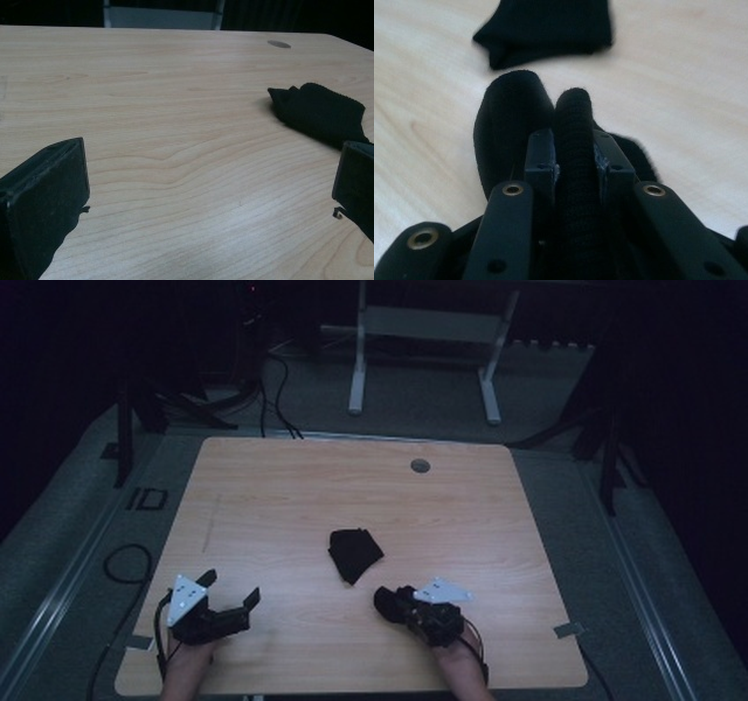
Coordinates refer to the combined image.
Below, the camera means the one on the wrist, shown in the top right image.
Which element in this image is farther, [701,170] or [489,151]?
[701,170]

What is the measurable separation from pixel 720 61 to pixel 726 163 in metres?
0.089

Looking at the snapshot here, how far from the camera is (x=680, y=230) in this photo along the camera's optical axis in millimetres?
57

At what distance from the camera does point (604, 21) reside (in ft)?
0.610

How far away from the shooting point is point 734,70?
0.618ft

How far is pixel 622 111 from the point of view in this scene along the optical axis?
165mm

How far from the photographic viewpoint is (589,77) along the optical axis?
18.1 centimetres

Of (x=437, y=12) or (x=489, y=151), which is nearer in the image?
(x=489, y=151)

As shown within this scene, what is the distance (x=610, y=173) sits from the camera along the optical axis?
7.2 centimetres

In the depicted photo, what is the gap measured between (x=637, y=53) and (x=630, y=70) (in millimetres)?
21

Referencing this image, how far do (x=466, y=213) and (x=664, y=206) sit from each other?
0.322 feet

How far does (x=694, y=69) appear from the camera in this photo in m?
0.188

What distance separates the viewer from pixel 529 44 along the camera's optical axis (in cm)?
17.9

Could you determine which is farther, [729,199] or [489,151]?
[729,199]

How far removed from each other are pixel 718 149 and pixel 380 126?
0.205 metres

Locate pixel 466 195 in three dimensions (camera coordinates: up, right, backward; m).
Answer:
(-0.029, -0.050, -0.131)

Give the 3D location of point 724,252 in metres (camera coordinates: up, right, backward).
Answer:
(-0.022, 0.031, -0.051)
